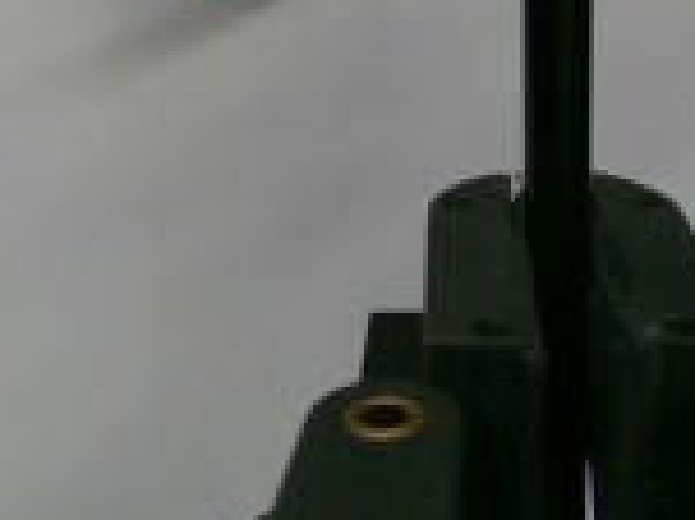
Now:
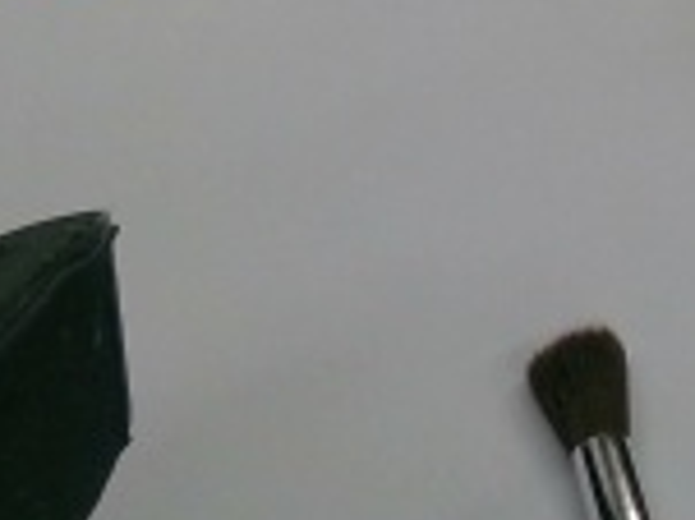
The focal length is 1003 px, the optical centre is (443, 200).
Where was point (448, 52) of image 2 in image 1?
out of view
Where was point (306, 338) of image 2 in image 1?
out of view
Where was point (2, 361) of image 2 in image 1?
on the gripper
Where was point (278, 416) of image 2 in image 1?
out of view
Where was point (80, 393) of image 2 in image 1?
on the gripper
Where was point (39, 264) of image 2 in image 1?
on the gripper
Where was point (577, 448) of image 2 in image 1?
out of view
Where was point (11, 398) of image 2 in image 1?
on the gripper
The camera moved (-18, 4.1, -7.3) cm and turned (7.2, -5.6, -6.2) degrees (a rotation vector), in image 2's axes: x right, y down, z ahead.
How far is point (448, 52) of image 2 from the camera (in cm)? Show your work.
Match in image 1: out of view, so can't triangulate
Estimated depth ≈ 36.4 cm
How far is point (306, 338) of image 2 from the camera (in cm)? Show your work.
Match in image 1: out of view, so can't triangulate
Estimated depth ≈ 26.5 cm
